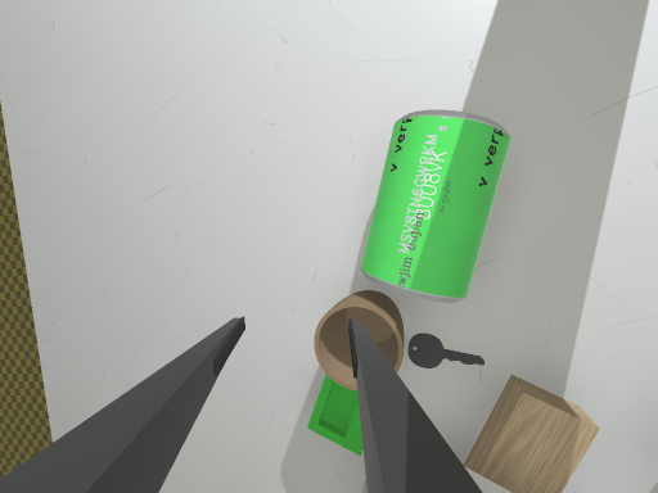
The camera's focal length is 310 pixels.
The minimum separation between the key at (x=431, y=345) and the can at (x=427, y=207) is 1.7 in.
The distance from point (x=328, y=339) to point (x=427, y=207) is 4.7 in.
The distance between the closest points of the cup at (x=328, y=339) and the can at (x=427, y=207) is 0.5 in.
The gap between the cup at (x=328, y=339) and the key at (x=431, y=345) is 0.5 in.
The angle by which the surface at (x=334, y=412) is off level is 0°.
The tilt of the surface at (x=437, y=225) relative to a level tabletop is 8°.
